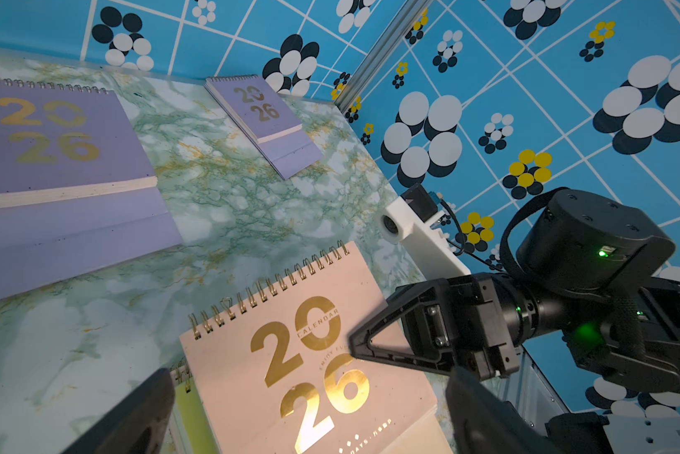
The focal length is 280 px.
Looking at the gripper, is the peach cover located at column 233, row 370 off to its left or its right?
Left
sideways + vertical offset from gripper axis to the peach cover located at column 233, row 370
49mm to the left, then 81mm down
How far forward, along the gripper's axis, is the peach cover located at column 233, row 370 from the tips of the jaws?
Around 65mm
